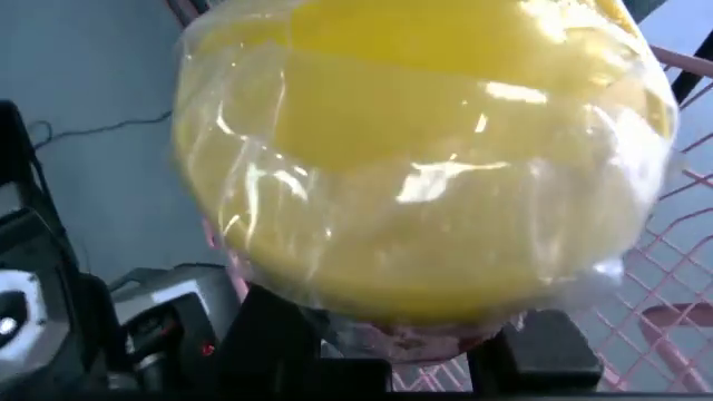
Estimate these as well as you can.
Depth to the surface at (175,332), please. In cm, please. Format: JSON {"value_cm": 76.6}
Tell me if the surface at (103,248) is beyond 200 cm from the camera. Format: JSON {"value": false}
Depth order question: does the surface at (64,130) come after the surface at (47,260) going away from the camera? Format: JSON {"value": true}
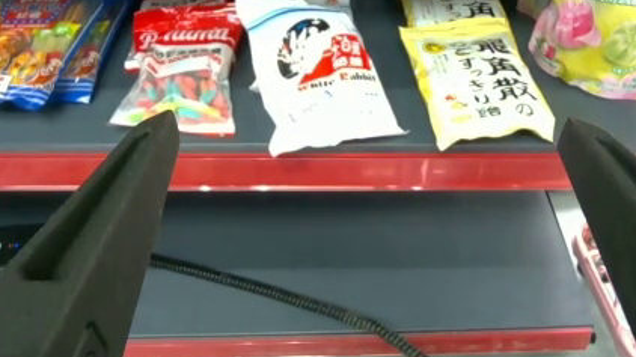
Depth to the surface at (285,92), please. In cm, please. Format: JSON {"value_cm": 48.7}
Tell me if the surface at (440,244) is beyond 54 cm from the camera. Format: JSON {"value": true}
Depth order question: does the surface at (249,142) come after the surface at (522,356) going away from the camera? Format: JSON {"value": false}
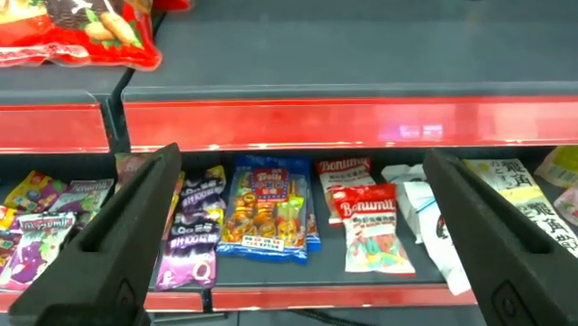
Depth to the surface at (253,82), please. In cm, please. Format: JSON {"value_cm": 24.1}
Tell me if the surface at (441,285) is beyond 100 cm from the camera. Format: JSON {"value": false}
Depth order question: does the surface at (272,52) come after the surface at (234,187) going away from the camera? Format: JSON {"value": false}
